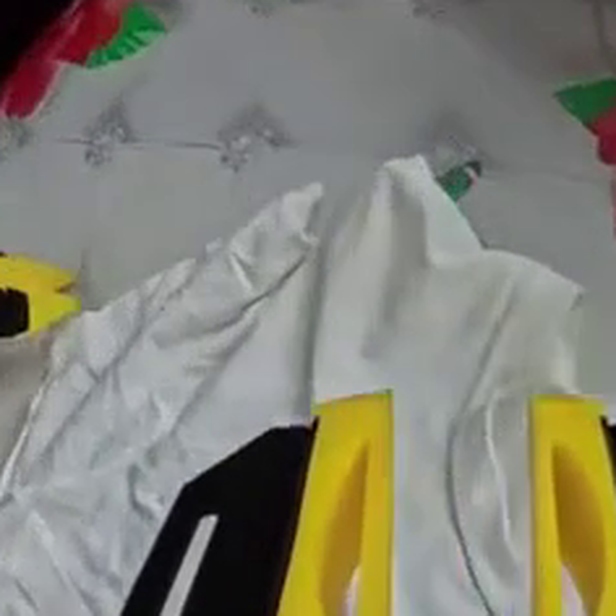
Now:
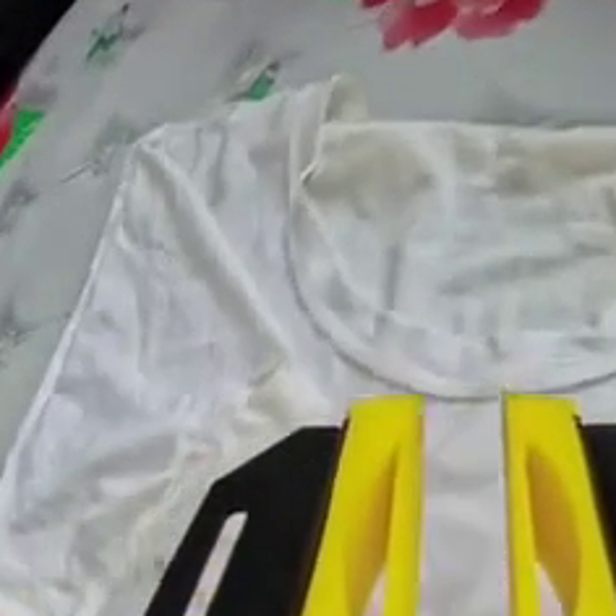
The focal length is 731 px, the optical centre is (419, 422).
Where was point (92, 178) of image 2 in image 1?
[216, 164]
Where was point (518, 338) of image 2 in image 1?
out of view
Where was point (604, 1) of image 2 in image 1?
out of view
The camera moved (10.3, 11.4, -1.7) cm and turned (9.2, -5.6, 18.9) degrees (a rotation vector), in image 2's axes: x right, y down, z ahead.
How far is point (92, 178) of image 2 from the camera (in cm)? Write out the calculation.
Match in image 1: (216, 164)
Lens distortion: too large to triangulate
Depth by eye ≈ 41.8 cm
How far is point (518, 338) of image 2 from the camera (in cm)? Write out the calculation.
Match in image 1: out of view, so can't triangulate
Depth by eye ≈ 22.9 cm
